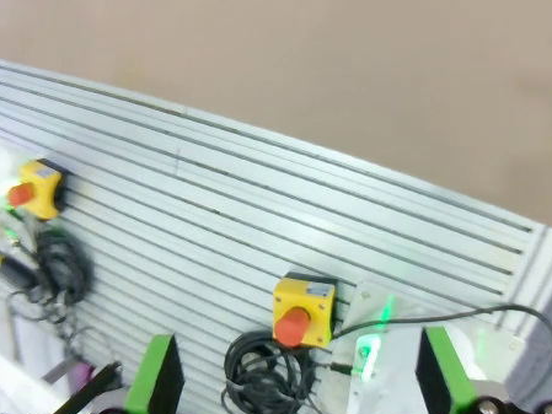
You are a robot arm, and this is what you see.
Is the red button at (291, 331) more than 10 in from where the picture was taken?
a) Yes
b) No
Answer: a)
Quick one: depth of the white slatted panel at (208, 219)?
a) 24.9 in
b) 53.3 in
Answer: a)
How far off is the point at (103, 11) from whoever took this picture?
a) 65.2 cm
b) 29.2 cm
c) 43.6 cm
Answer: c)
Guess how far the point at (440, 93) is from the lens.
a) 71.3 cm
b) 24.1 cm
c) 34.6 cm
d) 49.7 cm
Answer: c)
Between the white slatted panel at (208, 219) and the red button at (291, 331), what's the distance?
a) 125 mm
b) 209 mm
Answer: b)
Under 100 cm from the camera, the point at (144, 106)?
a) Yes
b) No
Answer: a)
